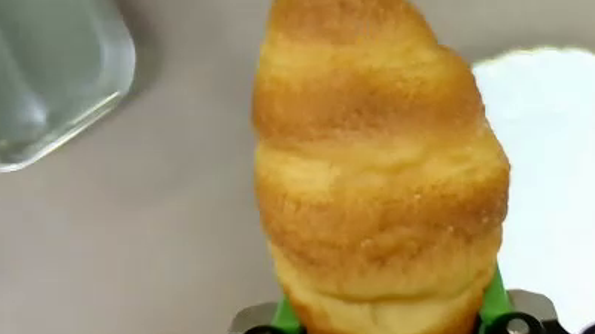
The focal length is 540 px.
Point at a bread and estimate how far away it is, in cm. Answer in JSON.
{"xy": [377, 177], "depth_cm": 10.2}
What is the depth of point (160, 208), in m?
0.33
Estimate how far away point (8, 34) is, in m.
0.31
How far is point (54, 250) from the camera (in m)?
0.34
